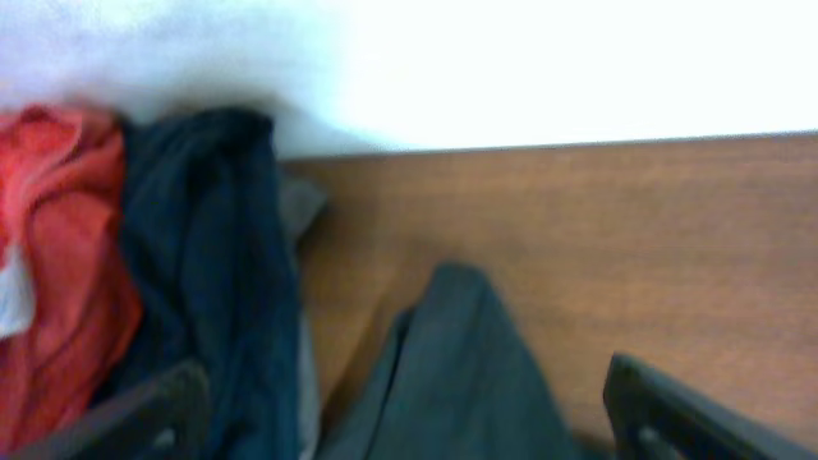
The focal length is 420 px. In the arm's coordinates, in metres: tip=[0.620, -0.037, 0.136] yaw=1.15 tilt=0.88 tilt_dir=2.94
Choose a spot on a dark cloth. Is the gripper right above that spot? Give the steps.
Dark cloth: pixel (202, 244)
Where the gripper would land: (473, 393)
Gap right in the image ≈ -0.122 m
Gap up in the image ≈ 0.067 m
Image right, in the arm's axes = (cos(yaw), sin(yaw)) = (cos(1.15), sin(1.15)) = (0.408, 0.913)
Image up, in the arm's axes = (-sin(yaw), cos(yaw)) = (-0.913, 0.408)
Move = gap right × image right + gap up × image up = -0.122 × (0.408, 0.913) + 0.067 × (-0.913, 0.408) = (-0.111, -0.084) m
Goal = tip + move = (0.620, -0.037) + (-0.111, -0.084) = (0.509, -0.121) m
Length of the move = √((-0.111)² + (-0.084)²) = 0.139 m
Lined up (within 0.02 m)? 0.139 ≥ 0.02, so no
